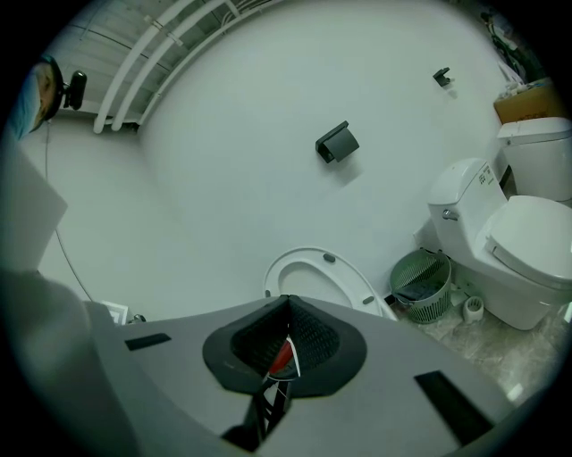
[INFO] camera-nearest of the seat at <315, 275> and the spot at <210, 163>: seat at <315, 275>
[INFO] estimated 3D distance, the spot at <210, 163> to the seat at <315, 275> (centimeters): 88.5
[INFO] farther target (the spot at <186, 203>, the spot at <382, 211>): spot at <186, 203>
[INFO] 3D distance between the spot at <382, 211> and the spot at <293, 222> (centimeters): 50.0
[INFO] sensor-to-spot at <293, 222> distance (centimeters): 74.6
[INFO] the spot at <316, 113> depth estimate (centimeters): 58.7
[INFO] direct distance the spot at <363, 244>–the spot at <337, 115> (centimeters): 72.3
